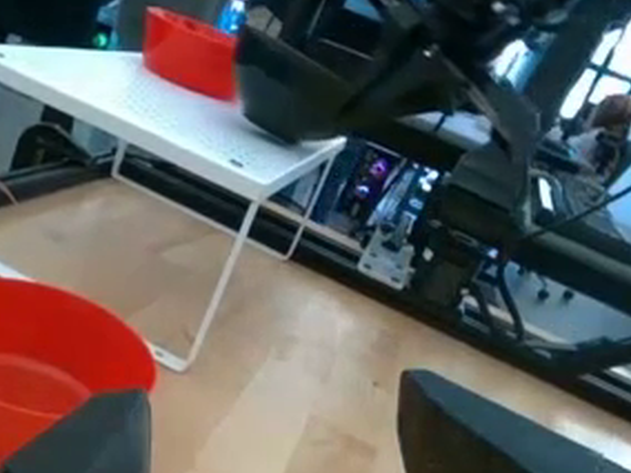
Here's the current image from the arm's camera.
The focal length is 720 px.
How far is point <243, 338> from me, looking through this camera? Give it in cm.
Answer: 53.9 centimetres
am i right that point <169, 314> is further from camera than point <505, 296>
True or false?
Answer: False
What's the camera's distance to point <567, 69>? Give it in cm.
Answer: 72.9 centimetres
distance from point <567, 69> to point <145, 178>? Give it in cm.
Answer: 43.6 centimetres
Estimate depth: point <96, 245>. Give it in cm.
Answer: 58.0 centimetres
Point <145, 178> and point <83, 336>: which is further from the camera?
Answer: Point <145, 178>
